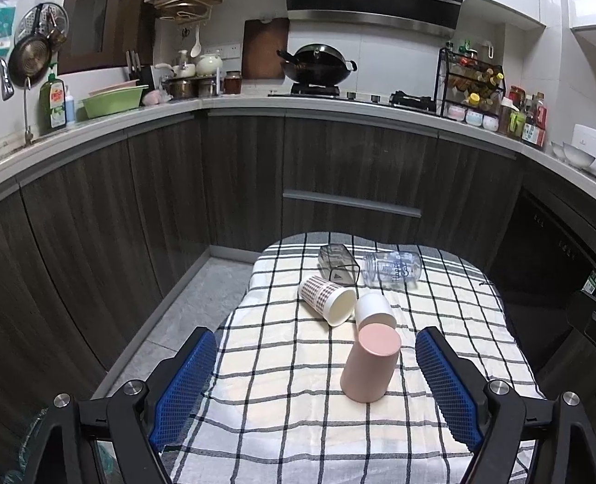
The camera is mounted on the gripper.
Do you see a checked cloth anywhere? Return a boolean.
true

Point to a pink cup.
x=370, y=362

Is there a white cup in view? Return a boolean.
true

